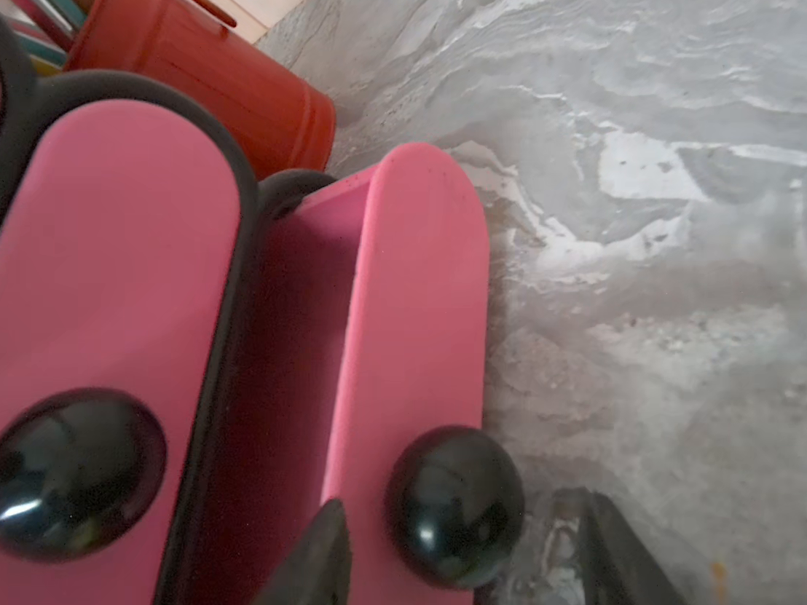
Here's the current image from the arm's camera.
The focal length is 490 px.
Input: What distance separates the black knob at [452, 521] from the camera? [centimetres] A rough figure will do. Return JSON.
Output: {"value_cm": 10}
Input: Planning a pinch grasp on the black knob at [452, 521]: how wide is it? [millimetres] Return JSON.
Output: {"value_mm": 30}
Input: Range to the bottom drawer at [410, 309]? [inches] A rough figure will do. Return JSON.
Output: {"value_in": 5}
